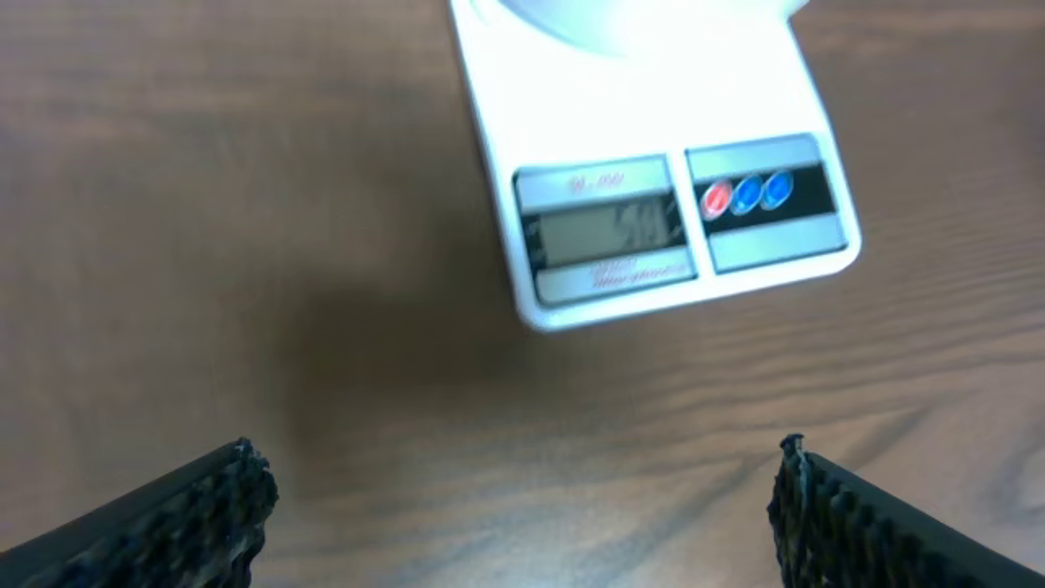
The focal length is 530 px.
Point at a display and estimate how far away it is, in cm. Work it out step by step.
Position in the image: (618, 229)
Opposite edges: (543, 241), (667, 220)
Size in the image = sqrt((667 - 543)^2 + (241 - 220)^2) = 126 px
True size ≈ 5.2 cm
Depth = focal length * true size / size in the image = 530 * 5.2 / 126 = 21.9 cm
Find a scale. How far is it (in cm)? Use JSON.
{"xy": [673, 198], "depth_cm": 21.6}
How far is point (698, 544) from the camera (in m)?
0.20
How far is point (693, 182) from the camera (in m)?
0.22
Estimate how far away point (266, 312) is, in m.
0.20
